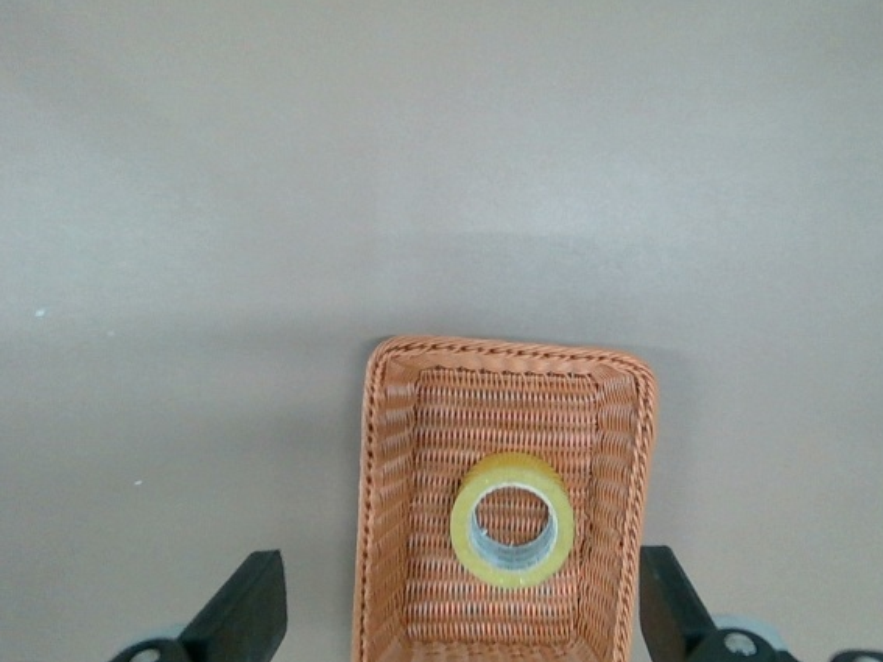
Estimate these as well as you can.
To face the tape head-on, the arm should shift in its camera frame down.
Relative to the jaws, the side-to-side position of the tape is 2.1 cm to the right.
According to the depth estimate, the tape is 54.5 cm from the camera.
